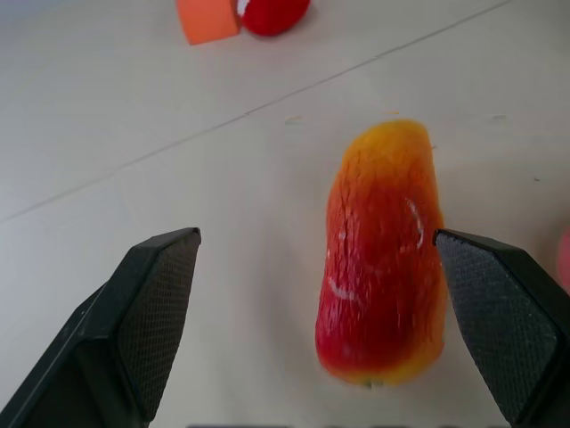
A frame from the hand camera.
Question: Estimate the camera's range to point (482,323).
Answer: 78 mm.

Question: how far away is point (303,14) from the camera in this shot
Answer: 280 mm.

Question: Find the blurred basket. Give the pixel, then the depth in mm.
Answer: This photo doesn't show any blurred basket.

